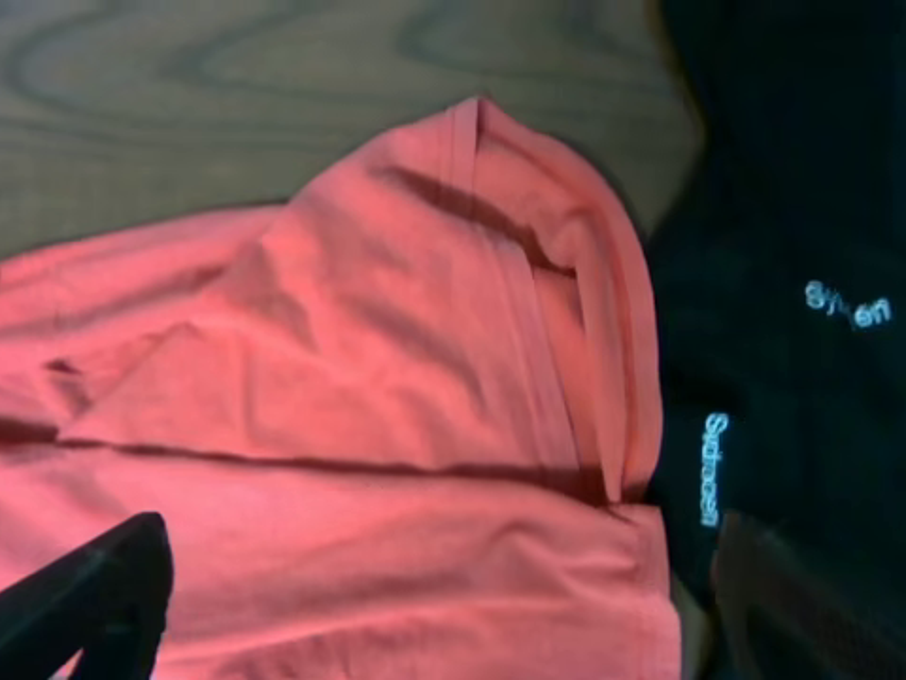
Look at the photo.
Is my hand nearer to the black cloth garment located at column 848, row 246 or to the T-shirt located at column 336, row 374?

T-shirt

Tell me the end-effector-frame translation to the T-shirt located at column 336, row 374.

2.2 inches to the left, 3.3 inches down and 8.6 inches forward

